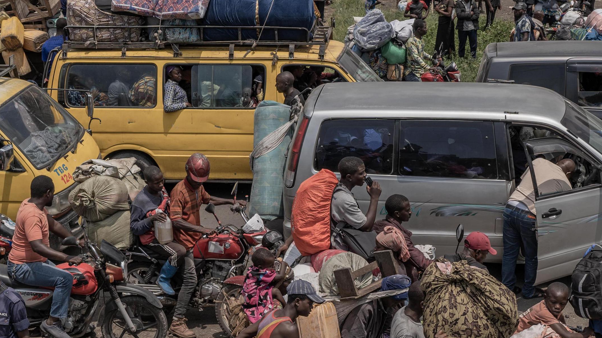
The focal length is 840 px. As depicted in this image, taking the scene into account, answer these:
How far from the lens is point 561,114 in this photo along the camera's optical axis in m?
7.91

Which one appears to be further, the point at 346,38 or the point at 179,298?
the point at 346,38

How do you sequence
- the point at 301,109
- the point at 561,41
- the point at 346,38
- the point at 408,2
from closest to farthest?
the point at 301,109, the point at 561,41, the point at 346,38, the point at 408,2

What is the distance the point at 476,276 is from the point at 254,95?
221 inches

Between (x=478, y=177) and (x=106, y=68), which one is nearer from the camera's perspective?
(x=478, y=177)

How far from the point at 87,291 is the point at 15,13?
10.7 metres

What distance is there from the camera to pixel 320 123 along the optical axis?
790 cm

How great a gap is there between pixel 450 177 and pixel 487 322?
9.66 ft

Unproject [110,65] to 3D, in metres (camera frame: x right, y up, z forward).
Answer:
(-2.26, 1.23, 10.28)

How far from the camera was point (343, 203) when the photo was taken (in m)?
7.01

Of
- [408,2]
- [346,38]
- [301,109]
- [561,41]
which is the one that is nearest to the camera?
[301,109]

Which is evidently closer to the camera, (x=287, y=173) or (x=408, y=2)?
(x=287, y=173)

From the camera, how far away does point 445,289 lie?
511 centimetres

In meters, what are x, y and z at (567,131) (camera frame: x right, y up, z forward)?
(2.49, 0.35, 7.70)

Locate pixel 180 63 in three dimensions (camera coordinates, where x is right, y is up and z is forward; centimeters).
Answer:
(-142, 124, 1015)

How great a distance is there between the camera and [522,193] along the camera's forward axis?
24.5 ft

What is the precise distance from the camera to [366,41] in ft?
38.3

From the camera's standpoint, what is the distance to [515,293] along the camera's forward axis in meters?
8.05

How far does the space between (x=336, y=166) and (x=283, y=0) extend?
2975mm

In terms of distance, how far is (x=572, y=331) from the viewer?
5.99 m

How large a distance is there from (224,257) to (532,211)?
2818mm

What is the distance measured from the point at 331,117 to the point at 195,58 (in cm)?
284

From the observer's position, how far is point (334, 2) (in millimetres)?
22938
